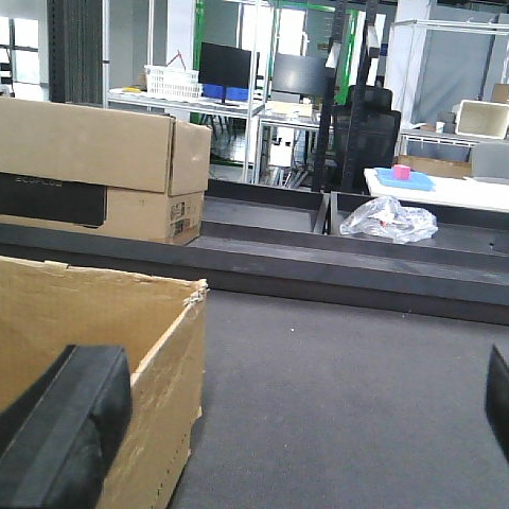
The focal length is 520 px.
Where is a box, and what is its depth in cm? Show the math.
Pixel: (59, 167)
Endpoints: (78, 231), (92, 108)
Size in pixels = √((92 − 78)² + (231 − 108)²) = 124 px
Real size ≈ 21.8 cm
Depth = focal length × real size / size in pixels = 520 × 21.8 / 124 = 91.4 cm
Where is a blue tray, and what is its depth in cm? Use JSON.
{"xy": [420, 182], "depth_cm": 232.0}
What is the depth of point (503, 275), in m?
1.153
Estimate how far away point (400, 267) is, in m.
1.132
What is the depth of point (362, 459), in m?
0.567
